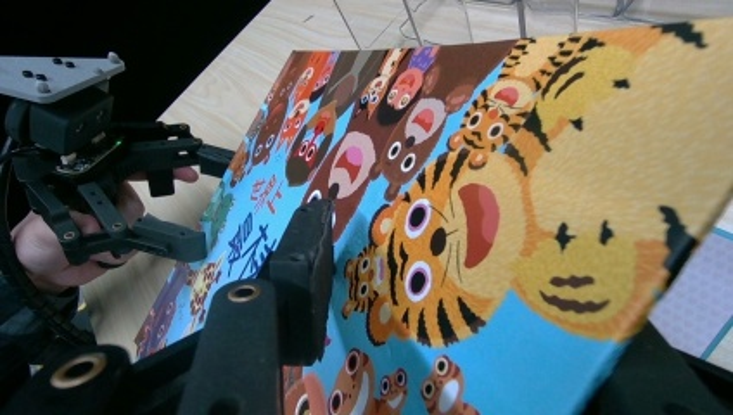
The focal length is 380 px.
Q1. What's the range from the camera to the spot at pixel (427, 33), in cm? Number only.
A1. 25.0

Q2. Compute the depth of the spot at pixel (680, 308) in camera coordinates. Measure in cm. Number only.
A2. 17.0

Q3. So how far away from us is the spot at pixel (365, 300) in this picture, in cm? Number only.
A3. 9.3

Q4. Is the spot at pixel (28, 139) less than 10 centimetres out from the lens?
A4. nope

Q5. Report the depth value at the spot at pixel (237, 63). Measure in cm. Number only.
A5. 46.3

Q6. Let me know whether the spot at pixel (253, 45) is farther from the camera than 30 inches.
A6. nope

